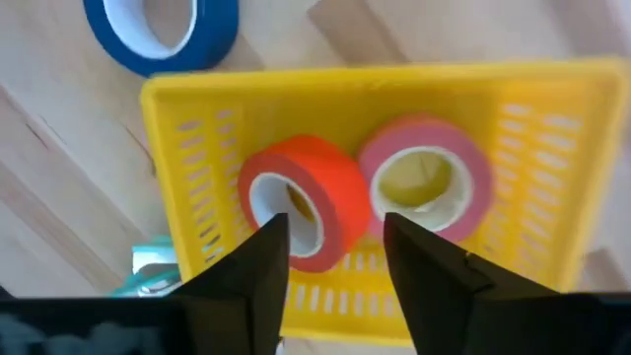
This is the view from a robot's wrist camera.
Query: Work out how much farther the pink-red roll at (424, 177) lies from the camera than the surface at (466, 259) does. (in cm) Leave out the unit.
Result: 8.9
Query: Of the surface at (569, 94) and the surface at (281, 248), which one is farther from the camera?
Result: surface at (569, 94)
Query: The surface at (358, 197) — depth, in cm? Leave out the unit.
Result: 13.2
Query: Can you measure the surface at (222, 17) to the pink-red roll at (424, 177), in cm? Leave out the unit.
Result: 12.0
Query: Between the surface at (395, 214) and the surface at (101, 62), which is at greater depth?
Result: surface at (101, 62)
Query: At what distance from the camera does the surface at (222, 17) appear, in cm? Leave out the unit.
Result: 13.7
